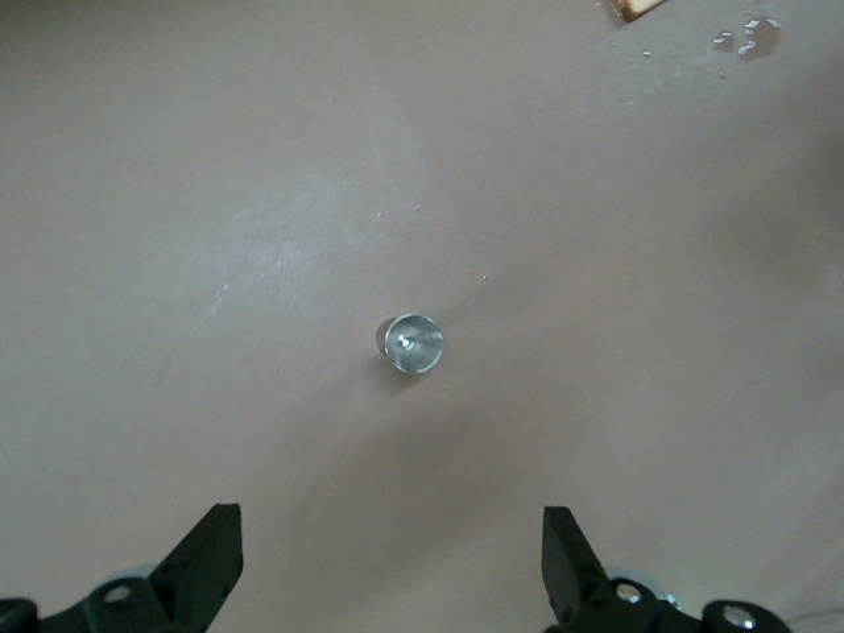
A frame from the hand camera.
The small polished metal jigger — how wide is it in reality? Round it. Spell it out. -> five centimetres
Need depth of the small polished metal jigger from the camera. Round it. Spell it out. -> forty-two centimetres
